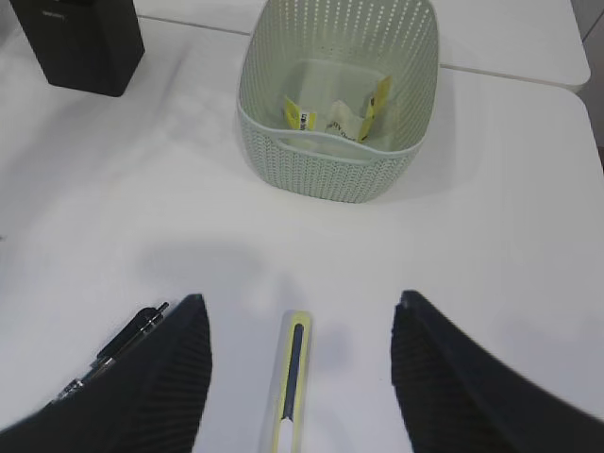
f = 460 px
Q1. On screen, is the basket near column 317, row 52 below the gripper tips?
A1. No.

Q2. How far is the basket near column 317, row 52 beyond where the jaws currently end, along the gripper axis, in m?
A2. 0.425 m.

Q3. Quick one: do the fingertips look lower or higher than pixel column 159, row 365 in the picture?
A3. Higher.

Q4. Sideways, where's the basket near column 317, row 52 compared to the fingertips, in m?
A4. 0.029 m to the right.

